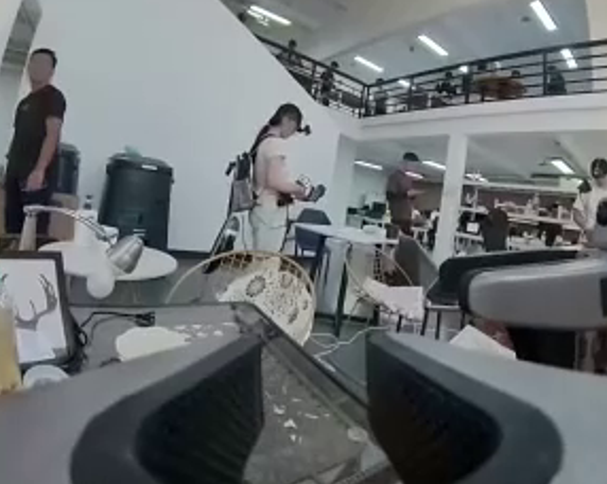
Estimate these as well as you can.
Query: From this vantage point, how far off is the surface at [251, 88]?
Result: Maybe 11.3 feet.
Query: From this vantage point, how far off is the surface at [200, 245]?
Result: Maybe 11.5 feet.
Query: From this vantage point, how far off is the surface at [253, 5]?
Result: Maybe 18.6 feet.
